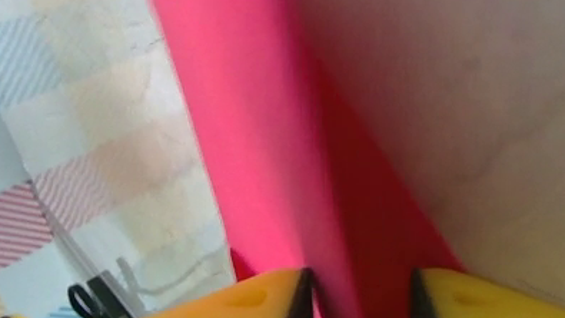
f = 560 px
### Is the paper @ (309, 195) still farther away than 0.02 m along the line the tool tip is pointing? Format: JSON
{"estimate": false}

